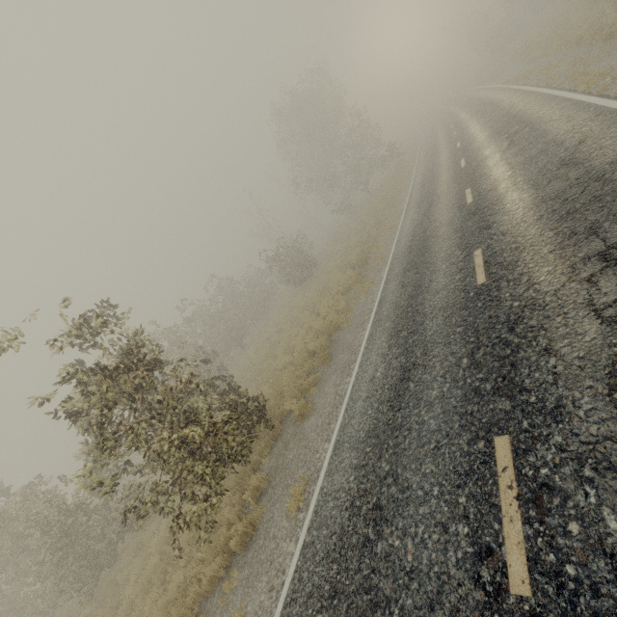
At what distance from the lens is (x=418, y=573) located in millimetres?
3346

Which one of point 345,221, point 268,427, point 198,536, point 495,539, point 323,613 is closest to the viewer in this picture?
point 495,539

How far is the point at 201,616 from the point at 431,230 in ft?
39.5

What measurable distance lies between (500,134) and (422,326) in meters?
11.0

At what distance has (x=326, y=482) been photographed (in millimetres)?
5824

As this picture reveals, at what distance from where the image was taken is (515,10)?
32.8 meters

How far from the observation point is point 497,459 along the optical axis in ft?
11.6

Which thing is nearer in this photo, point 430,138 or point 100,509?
point 100,509

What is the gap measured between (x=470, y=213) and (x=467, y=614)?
921cm

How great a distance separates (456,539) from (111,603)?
12.2 meters

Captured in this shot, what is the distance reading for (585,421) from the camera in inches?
123

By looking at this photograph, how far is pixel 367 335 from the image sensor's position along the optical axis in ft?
30.1

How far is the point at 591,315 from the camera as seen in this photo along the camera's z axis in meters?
3.90

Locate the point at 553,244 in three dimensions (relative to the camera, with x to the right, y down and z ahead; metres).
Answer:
(4.30, -1.12, 5.41)

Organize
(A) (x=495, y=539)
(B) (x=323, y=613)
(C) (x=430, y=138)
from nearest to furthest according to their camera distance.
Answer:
1. (A) (x=495, y=539)
2. (B) (x=323, y=613)
3. (C) (x=430, y=138)

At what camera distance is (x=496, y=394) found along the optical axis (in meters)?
4.15

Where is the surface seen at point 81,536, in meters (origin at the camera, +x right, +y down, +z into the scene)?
(-8.45, 8.49, 11.48)

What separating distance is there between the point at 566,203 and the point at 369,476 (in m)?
6.29

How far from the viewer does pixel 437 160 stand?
1975 centimetres

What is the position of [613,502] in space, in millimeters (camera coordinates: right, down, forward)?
(2533, 1612, 2561)

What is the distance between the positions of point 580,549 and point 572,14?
98.5 ft

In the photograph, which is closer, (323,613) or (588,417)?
(588,417)

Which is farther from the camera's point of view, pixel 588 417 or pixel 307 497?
pixel 307 497
